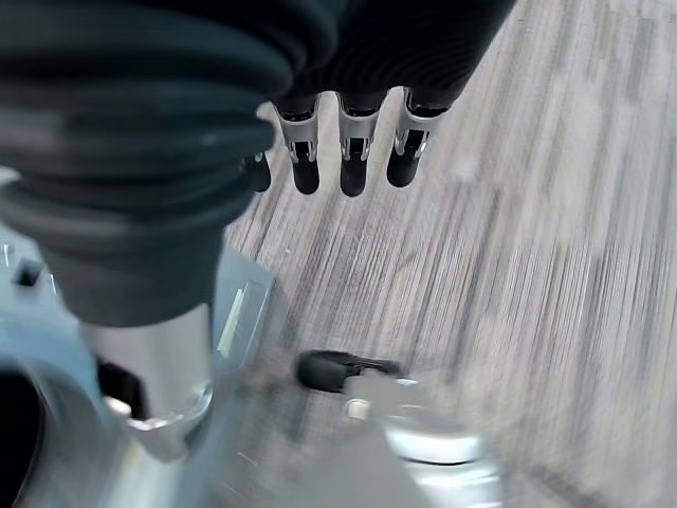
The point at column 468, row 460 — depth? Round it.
26cm
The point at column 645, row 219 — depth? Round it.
60cm
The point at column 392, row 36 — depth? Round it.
7cm
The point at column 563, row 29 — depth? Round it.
69cm
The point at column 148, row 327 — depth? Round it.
6cm
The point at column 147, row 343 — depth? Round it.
7cm
